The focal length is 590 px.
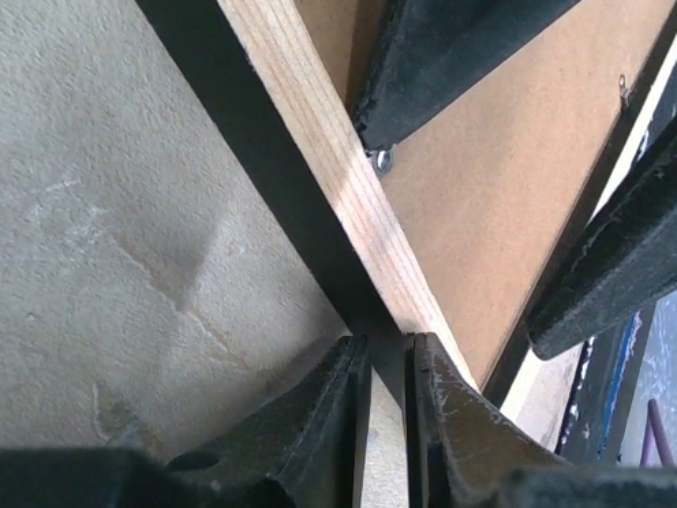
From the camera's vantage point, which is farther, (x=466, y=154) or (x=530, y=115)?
(x=530, y=115)

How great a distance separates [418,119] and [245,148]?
4.3 centimetres

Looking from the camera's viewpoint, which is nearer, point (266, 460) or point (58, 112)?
point (266, 460)

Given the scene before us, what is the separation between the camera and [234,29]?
98 millimetres

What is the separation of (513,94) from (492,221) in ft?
0.144

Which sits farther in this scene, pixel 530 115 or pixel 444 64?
pixel 530 115

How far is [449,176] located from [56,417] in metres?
0.116

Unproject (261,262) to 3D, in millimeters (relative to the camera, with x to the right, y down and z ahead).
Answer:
(-16, 2, 133)

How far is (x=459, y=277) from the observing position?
18.3 centimetres

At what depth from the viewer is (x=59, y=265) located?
102 mm

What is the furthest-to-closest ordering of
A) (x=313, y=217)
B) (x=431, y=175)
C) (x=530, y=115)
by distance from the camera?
(x=530, y=115) → (x=431, y=175) → (x=313, y=217)

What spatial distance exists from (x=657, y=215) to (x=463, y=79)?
0.073 metres

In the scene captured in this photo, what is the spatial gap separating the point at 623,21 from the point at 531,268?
0.137 metres

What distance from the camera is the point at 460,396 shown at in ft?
0.322

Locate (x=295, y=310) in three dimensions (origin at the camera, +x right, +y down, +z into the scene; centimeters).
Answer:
(-1.0, 1.3, 14.3)

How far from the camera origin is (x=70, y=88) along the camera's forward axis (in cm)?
9.9

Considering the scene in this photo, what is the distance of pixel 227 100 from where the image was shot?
0.367ft

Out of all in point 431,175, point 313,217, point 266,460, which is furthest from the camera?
point 431,175

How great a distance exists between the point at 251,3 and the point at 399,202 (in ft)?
0.231

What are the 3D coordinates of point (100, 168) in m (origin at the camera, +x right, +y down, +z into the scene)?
(-0.039, -0.014, 0.104)

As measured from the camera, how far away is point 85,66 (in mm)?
100

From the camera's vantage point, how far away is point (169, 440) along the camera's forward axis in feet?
0.401

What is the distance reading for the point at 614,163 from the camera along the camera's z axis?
0.255 metres
